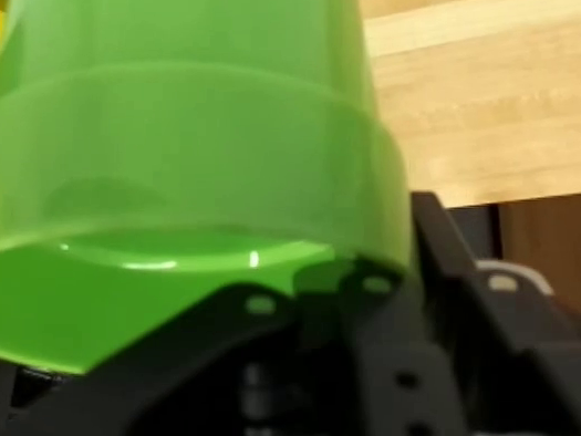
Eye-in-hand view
### please estimate depth for pixel (x=366, y=188)
~5.0 in.

### Give me the depth of pixel (x=116, y=131).
~4.6 in.

### How far is pixel (x=83, y=65) located from pixel (x=2, y=195)?
~0.9 in.

### Based on this photo, what's the distance between pixel (x=116, y=131) and pixel (x=398, y=304)?
~1.9 in.

### Where along the depth axis is pixel (x=401, y=201), counting from the camera?
~5.3 in.

### I'd like the distance from the camera to pixel (x=398, y=304).
~4.8 in.

